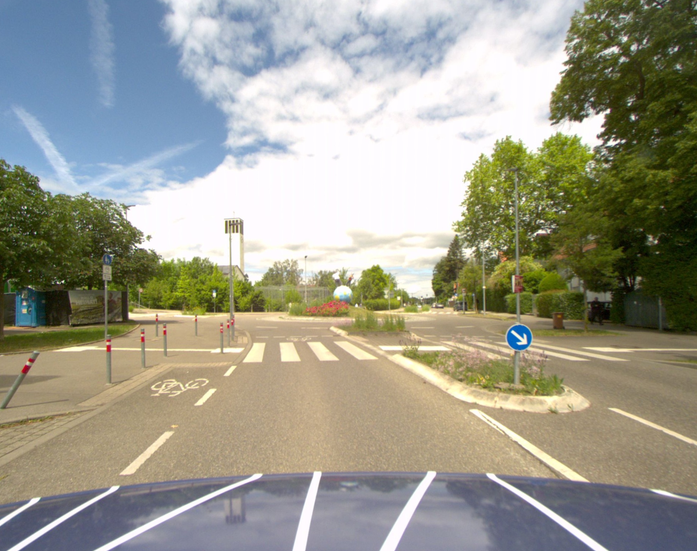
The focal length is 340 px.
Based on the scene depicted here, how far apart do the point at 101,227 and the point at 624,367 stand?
22754mm

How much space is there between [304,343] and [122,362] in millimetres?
6198

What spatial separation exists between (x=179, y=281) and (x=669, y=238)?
5318 cm

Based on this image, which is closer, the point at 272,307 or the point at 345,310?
the point at 345,310

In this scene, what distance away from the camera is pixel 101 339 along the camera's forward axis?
12.4 metres

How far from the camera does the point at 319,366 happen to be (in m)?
8.37

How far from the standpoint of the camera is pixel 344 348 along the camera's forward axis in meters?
11.5

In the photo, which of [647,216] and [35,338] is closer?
[35,338]

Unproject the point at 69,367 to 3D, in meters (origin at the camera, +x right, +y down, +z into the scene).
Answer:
(-7.13, 2.33, 7.79)

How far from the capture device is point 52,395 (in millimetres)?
5518

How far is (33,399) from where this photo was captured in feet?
17.2

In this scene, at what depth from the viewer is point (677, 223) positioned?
18.7 meters

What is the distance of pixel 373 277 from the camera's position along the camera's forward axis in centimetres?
6608

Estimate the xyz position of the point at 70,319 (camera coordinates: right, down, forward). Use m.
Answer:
(-14.88, 2.30, 16.49)

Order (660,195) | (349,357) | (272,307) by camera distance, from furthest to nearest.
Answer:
(272,307), (660,195), (349,357)

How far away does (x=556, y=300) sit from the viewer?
2895 centimetres

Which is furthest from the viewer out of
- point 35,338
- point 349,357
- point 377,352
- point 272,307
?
point 272,307

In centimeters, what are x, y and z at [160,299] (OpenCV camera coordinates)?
(-2798, 349, 4718)

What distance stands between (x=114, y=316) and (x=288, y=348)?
570 inches

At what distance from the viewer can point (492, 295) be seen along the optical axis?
4951cm

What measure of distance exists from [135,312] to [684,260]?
44.3 m

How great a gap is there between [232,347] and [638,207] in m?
17.9

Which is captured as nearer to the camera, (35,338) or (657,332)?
(35,338)
